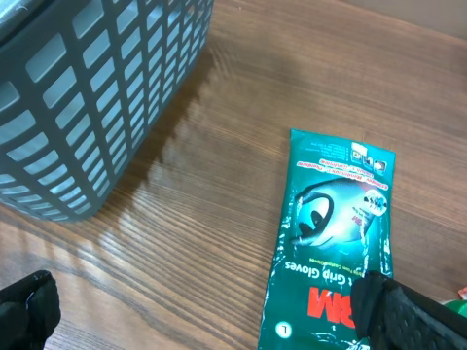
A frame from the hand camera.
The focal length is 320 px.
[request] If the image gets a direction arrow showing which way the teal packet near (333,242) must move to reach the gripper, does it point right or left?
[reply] left
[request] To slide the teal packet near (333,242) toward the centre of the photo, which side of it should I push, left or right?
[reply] right
